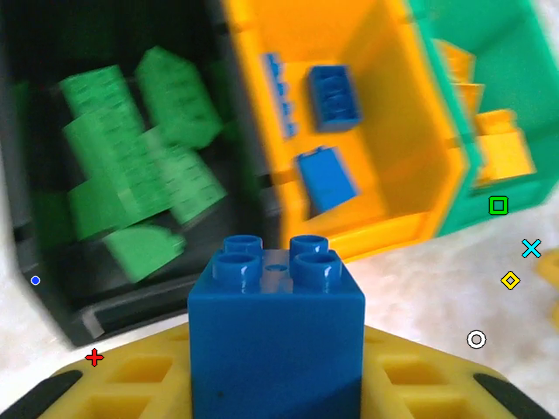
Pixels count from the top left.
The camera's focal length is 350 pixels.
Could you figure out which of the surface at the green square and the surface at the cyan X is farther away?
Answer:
Looks like the surface at the cyan X.
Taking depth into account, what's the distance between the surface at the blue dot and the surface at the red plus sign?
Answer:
That's roughly 9.8 centimeters.
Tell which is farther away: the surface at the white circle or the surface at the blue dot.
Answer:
The surface at the white circle is more distant.
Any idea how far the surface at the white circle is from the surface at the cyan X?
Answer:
That's roughly 10.7 centimeters.
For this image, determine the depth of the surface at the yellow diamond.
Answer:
The depth is 30.0 centimeters.
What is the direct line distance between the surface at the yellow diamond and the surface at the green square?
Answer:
About 8.1 centimeters.
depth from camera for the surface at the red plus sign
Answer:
The camera is 6.9 centimeters from the surface at the red plus sign.
